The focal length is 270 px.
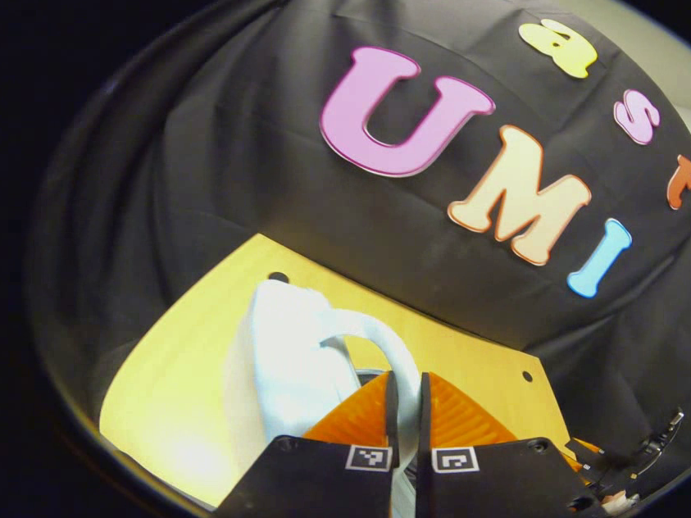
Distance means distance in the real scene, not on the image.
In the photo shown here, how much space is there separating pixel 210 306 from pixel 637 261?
1.18 meters

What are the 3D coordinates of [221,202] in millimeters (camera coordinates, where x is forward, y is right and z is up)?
(686, -366, 180)

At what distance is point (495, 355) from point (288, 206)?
800 mm

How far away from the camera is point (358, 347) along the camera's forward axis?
0.55 metres

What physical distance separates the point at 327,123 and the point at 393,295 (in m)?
0.53

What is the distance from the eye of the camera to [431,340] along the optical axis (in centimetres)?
65.6

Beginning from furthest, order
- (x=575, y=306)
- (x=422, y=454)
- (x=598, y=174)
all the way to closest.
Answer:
(x=575, y=306) > (x=598, y=174) > (x=422, y=454)

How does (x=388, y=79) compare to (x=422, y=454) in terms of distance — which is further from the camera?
(x=388, y=79)

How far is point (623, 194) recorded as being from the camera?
1.186 feet

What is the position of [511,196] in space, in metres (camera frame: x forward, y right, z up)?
(0.476, 0.355, 0.165)

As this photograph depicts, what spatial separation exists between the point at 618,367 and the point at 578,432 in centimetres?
32.5

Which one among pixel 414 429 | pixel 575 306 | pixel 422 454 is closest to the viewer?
pixel 422 454

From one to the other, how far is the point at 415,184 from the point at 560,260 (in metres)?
0.46

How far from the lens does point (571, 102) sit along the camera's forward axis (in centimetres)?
30.1

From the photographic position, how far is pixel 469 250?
58.1 cm

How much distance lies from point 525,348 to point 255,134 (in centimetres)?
113.8

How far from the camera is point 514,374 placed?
24.80 inches

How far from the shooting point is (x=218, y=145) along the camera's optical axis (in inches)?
23.03

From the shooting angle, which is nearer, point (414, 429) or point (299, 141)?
point (414, 429)

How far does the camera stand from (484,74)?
0.34m

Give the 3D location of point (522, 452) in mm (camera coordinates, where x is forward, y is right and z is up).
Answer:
(46, 50, -70)

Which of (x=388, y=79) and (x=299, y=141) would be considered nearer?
(x=388, y=79)

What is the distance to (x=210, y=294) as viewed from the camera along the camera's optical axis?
19.92 inches
